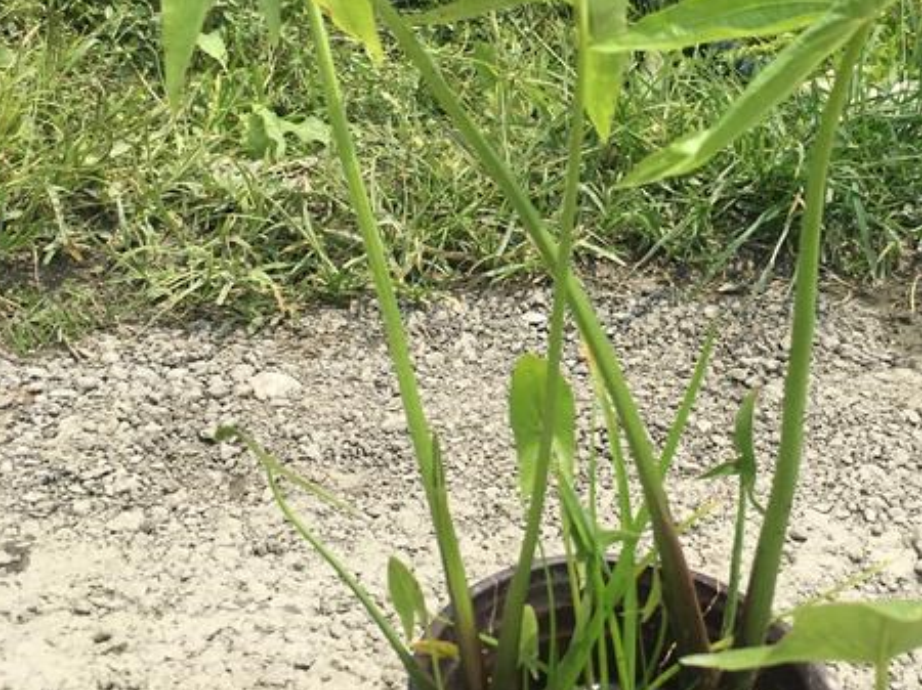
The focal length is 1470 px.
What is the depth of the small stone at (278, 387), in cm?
215.1
